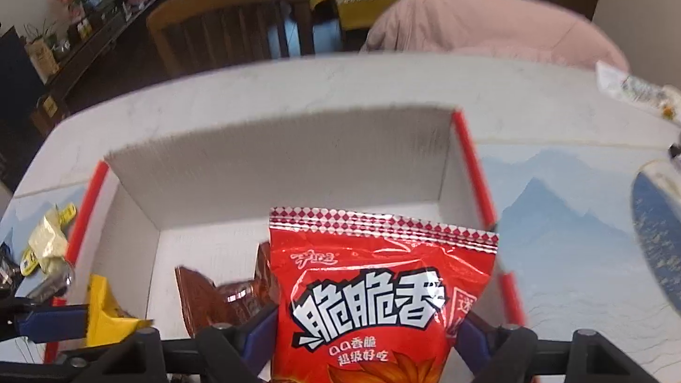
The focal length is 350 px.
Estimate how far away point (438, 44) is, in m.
0.58
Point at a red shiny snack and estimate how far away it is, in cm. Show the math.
Position in the image: (379, 293)
Endpoints: (279, 305), (466, 313)
Apparent size = sqrt((466 - 279)^2 + (313 - 305)^2) = 187 px
Real size: about 7.0 cm
Distance from the camera = focal length * real size / apparent size = 350 * 7.0 / 187 = 13.1 cm
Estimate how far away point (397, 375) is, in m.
0.12
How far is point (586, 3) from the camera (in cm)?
153.2
